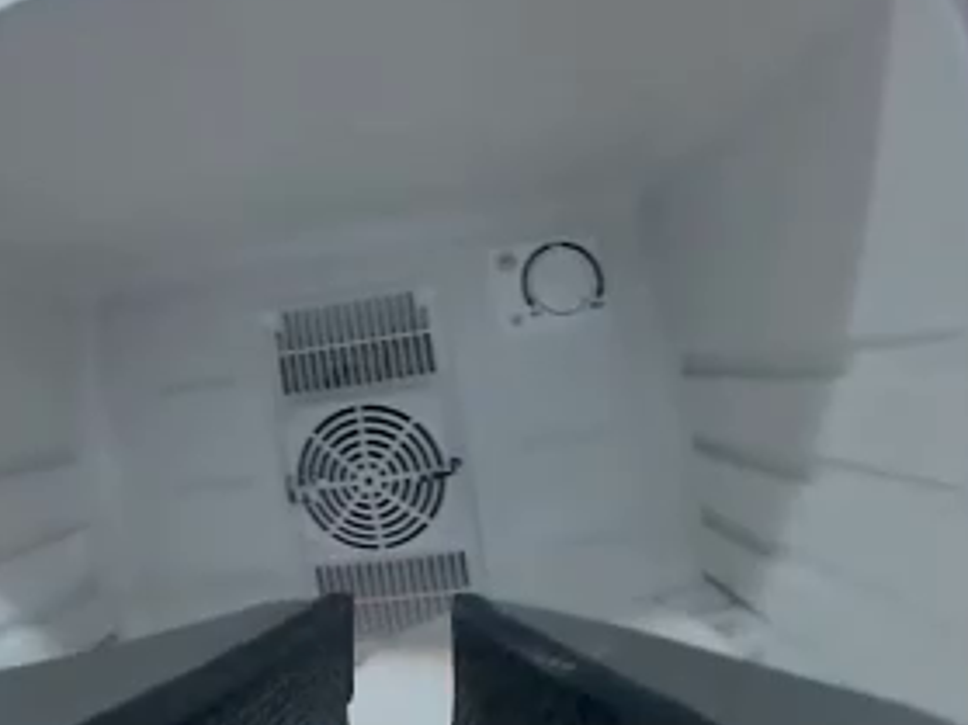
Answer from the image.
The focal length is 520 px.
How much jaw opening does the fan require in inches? Approximately 3.2 in
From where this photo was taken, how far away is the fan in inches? Approximately 11.1 in
